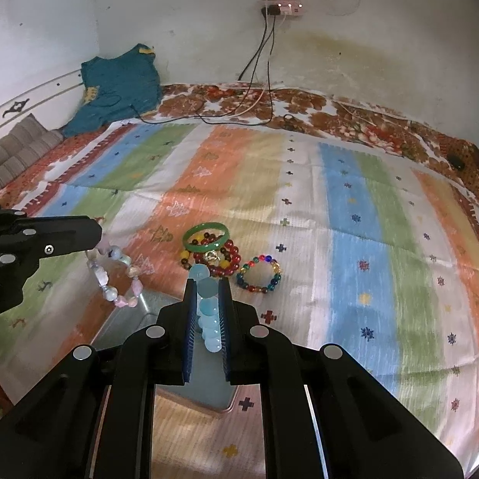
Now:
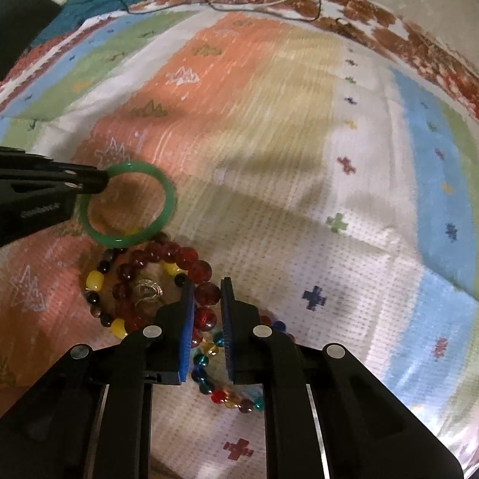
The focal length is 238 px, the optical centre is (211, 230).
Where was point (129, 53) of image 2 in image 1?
[163, 156]
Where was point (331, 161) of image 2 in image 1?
[278, 201]
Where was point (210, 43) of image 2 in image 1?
[211, 151]
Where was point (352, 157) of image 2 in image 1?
[289, 198]
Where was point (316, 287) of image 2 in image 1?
[280, 244]
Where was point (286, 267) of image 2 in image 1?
[266, 239]
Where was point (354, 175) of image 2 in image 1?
[290, 204]
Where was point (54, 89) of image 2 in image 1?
[116, 174]
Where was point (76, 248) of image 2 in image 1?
[170, 244]
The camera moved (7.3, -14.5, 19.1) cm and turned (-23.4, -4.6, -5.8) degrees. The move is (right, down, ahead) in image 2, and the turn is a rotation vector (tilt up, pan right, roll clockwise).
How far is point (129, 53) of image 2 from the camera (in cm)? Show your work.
Match in image 1: (163, 156)
Lens distortion: too large to triangulate
Depth ≈ 26.6 cm
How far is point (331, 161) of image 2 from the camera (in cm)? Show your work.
Match in image 1: (278, 201)
Lens distortion: too large to triangulate
Depth ≈ 17.3 cm
